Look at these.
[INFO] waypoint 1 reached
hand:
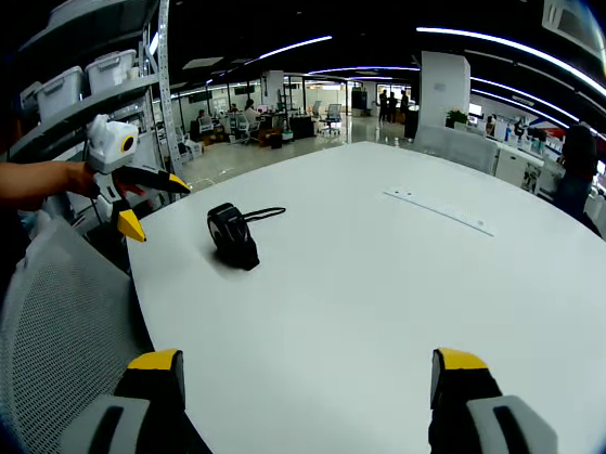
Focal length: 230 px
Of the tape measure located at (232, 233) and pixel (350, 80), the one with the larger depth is pixel (350, 80).
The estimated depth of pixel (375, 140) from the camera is 430 centimetres.
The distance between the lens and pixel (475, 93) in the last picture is 378 centimetres.
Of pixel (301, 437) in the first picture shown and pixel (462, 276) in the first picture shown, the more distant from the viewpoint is pixel (462, 276) in the first picture shown.
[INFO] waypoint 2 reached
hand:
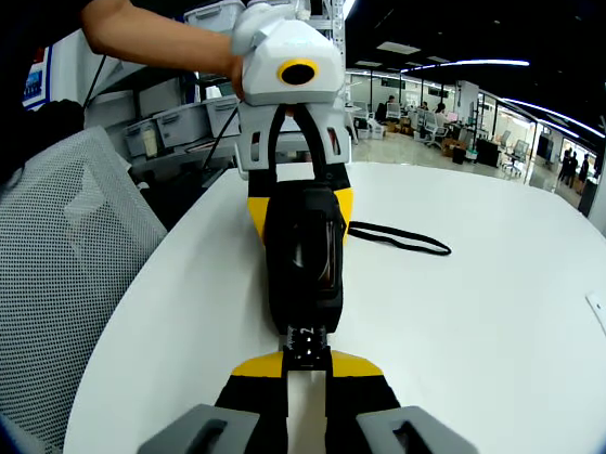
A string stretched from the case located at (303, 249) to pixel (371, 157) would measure 347 centimetres.
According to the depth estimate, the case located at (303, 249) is 12 centimetres from the camera.
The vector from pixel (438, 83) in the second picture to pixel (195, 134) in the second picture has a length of 617 centimetres.
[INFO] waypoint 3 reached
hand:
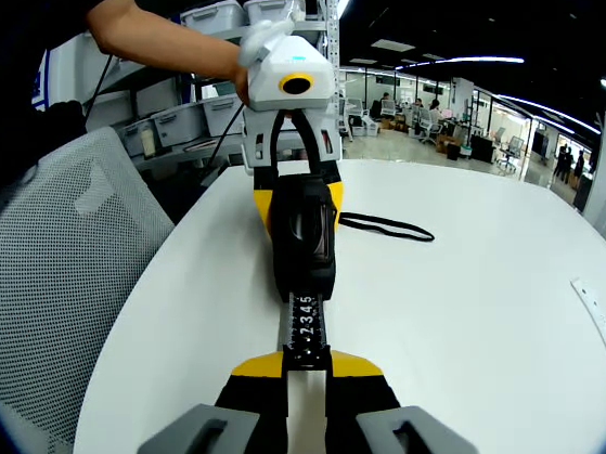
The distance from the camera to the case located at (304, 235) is 15 centimetres.
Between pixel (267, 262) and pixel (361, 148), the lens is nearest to pixel (267, 262).
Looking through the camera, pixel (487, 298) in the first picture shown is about 24 centimetres away.
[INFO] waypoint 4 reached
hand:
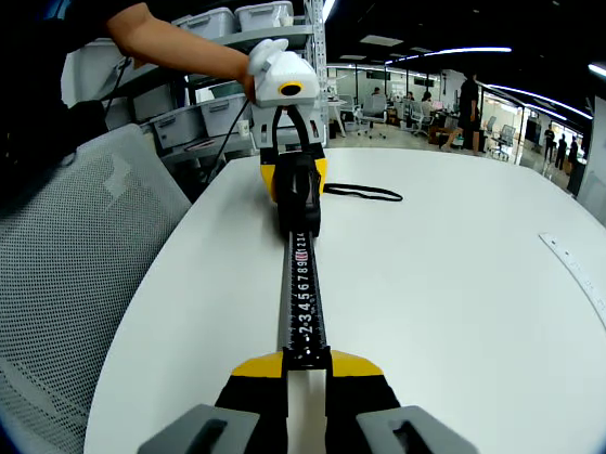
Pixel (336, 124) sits 392 centimetres from the camera.
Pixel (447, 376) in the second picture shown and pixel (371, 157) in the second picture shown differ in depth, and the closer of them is pixel (447, 376) in the second picture shown.
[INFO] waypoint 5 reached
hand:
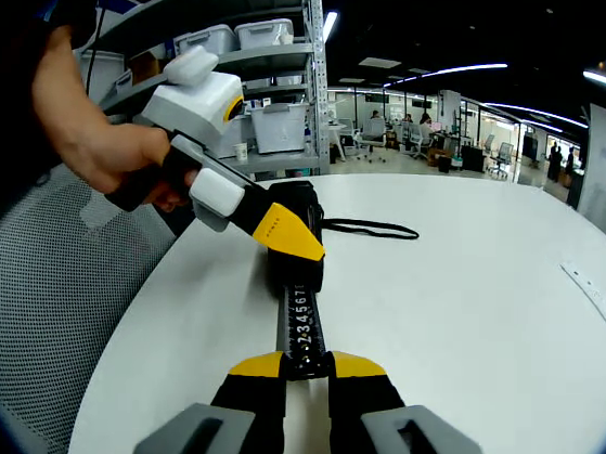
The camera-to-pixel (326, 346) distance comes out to 15 centimetres.
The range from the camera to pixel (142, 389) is 10 centimetres.
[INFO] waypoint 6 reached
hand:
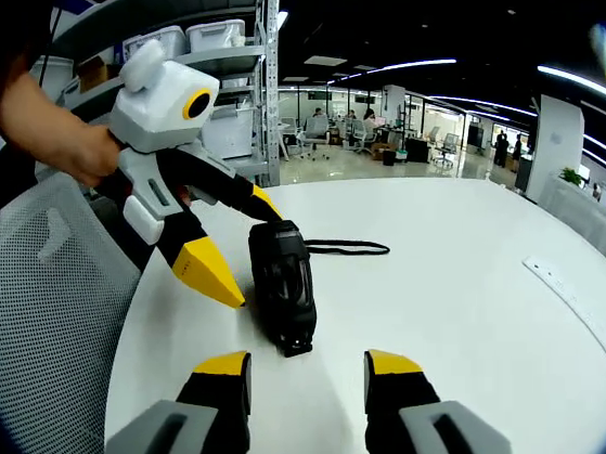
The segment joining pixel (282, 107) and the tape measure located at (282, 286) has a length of 627 centimetres.
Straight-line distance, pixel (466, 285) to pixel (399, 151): 468 centimetres.
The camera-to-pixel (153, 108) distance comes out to 11 centimetres.
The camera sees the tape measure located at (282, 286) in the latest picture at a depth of 16 centimetres.
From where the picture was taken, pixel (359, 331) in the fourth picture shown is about 15 centimetres away.
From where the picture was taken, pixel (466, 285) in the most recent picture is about 22 centimetres away.
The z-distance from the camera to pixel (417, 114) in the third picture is 427 centimetres.
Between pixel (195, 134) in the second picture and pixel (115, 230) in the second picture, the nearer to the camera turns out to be pixel (115, 230) in the second picture.
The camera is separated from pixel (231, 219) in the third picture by 30 centimetres.
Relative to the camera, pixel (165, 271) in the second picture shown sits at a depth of 21 centimetres.
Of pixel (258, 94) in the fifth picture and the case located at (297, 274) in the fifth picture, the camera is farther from pixel (258, 94) in the fifth picture.
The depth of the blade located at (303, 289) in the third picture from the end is 16 centimetres.
